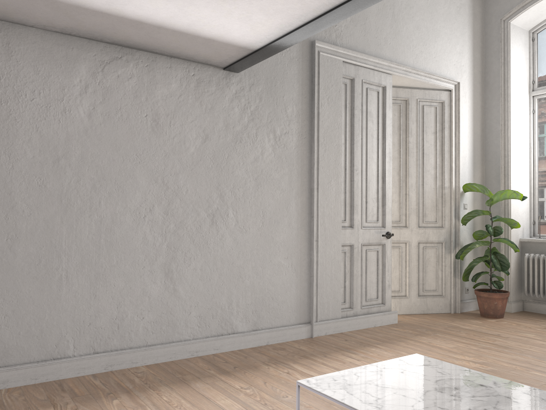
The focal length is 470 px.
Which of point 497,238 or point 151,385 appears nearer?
point 151,385

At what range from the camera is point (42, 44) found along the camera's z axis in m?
3.33

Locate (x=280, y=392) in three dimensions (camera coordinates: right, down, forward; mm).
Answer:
(48, 1210, 3121)

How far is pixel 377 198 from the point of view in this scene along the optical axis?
5.27 metres

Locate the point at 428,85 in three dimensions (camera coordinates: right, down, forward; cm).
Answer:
(192, -152, 585)

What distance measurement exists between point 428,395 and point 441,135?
4571 mm

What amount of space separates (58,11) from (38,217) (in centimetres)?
137

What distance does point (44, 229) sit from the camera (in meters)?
3.32

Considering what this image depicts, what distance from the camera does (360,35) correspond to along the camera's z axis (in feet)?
16.7

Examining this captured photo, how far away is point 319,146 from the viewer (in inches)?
186

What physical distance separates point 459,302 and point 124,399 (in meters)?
4.42

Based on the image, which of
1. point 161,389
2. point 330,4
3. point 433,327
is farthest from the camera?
point 433,327

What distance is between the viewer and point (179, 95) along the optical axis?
391 cm

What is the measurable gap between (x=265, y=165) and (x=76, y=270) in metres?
1.86

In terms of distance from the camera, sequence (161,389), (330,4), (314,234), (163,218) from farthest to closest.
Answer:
(314,234) > (163,218) > (161,389) > (330,4)

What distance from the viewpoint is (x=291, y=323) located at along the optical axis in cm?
452

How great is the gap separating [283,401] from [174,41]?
104 inches

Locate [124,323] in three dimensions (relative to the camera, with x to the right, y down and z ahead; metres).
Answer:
(-1.14, 0.87, 3.62)

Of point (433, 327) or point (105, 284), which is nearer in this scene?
point (105, 284)

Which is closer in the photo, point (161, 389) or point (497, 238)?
point (161, 389)

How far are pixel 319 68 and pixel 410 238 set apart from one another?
2.43 meters

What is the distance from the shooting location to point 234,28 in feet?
10.8

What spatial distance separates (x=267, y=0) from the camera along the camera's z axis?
2862 mm
